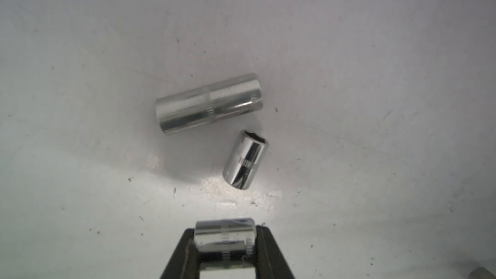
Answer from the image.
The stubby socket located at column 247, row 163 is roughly 14 mm across.
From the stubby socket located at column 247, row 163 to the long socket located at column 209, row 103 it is 33 mm.
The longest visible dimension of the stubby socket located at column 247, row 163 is 27 mm.
